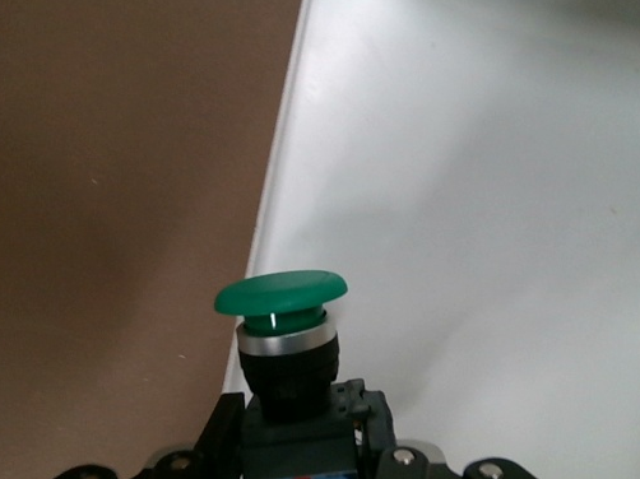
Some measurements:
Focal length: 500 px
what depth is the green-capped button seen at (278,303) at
Roughly 13.4 centimetres.
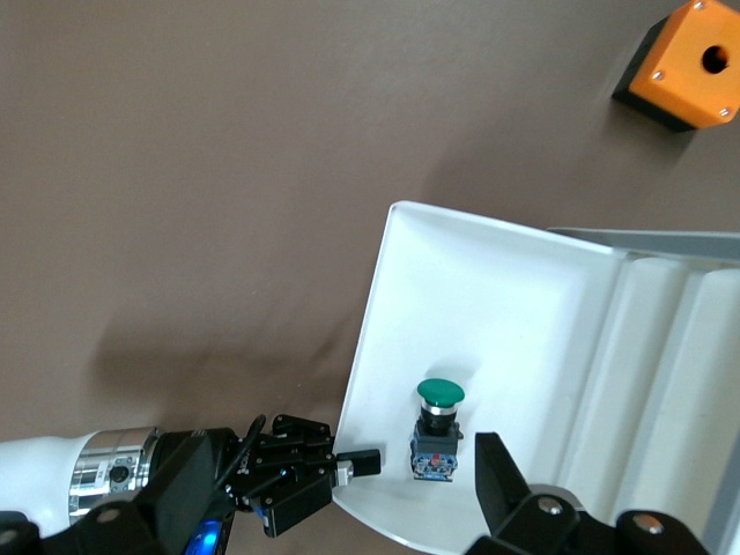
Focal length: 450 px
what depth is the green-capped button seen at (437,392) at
Roughly 36.2 centimetres.
